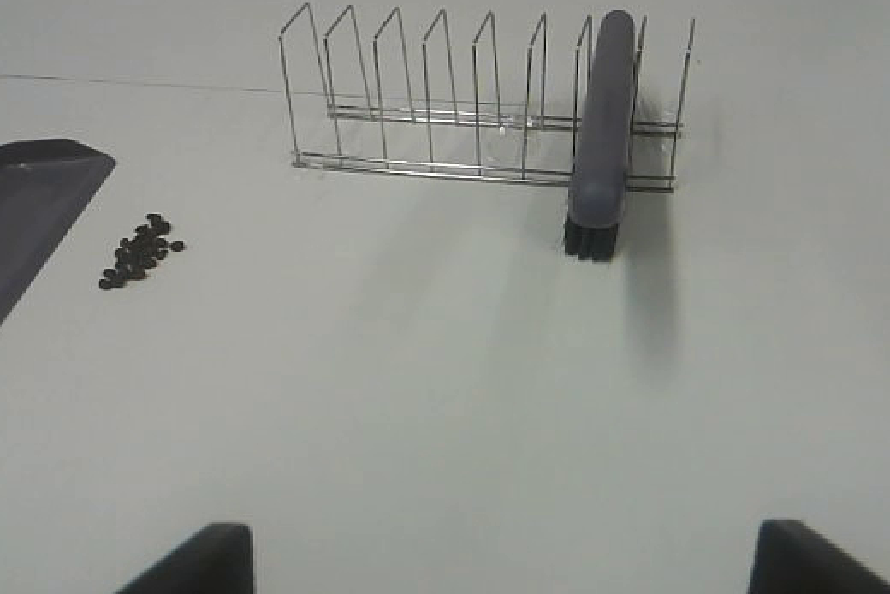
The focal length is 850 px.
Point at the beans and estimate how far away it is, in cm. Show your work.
Pixel: (142, 250)
Edges: (100, 282), (170, 228)
Size in pixels = √((170 - 100)² + (282 - 228)²) = 88 px
Physical size ≈ 6.4 cm
Distance from the camera = focal length · physical size / size in pixels = 850 · 6.4 / 88 = 61.8 cm
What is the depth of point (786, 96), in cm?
74.1
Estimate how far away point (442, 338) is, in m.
0.530
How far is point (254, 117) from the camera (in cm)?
72.8
